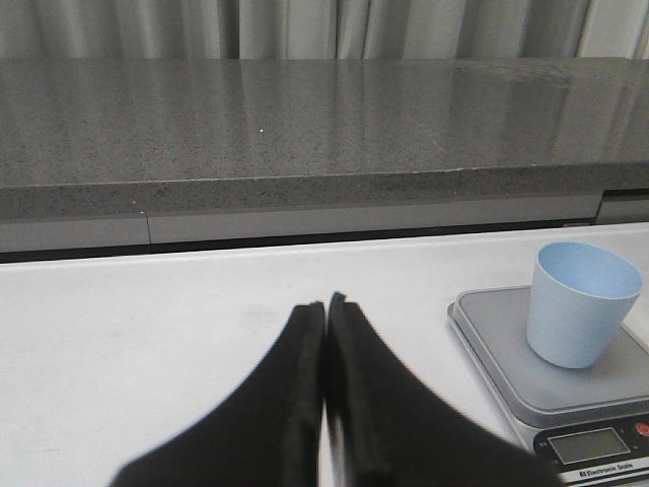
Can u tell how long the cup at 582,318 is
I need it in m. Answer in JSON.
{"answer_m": 0.100}
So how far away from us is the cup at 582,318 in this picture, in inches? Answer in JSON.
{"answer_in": 14.6}
